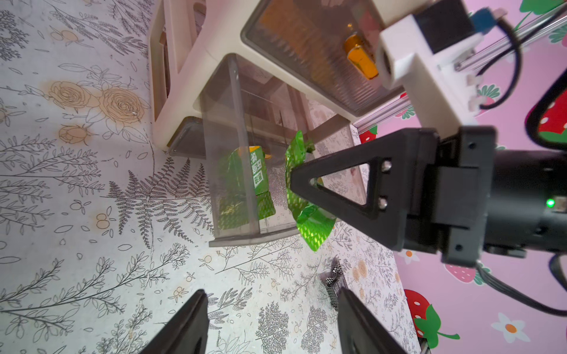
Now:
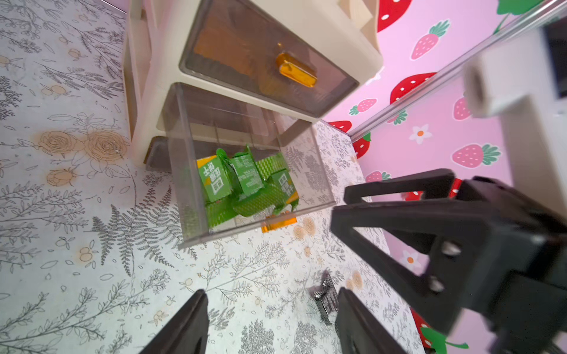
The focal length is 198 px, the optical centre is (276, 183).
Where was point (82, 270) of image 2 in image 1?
[99, 238]
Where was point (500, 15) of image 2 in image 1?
[522, 13]
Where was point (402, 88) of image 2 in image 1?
hidden
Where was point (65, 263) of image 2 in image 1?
[81, 229]
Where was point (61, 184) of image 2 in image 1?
[75, 142]
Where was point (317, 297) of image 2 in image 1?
[328, 283]
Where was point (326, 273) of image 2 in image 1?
[335, 260]
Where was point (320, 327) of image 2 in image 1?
[330, 313]
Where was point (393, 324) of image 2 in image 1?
[392, 314]
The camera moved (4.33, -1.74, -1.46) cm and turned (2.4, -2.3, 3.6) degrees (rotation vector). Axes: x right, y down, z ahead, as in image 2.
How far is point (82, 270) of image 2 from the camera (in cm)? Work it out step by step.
In image 1: (99, 238)
Lens distortion: small, but non-square pixels can throw off triangulation
Depth ≈ 19.2 cm
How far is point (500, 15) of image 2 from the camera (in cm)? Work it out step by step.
In image 1: (522, 13)
Lens distortion: small, but non-square pixels can throw off triangulation
Depth ≈ 50.6 cm
